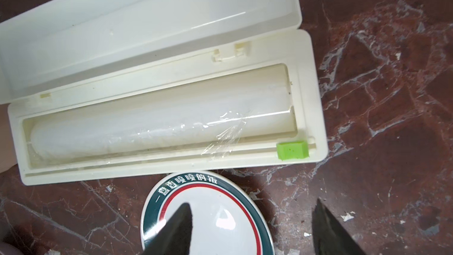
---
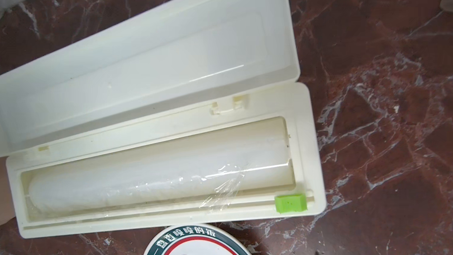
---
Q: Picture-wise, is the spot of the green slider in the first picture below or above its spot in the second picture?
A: above
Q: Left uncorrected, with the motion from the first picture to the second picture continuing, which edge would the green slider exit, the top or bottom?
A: bottom
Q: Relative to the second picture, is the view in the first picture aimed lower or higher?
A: lower
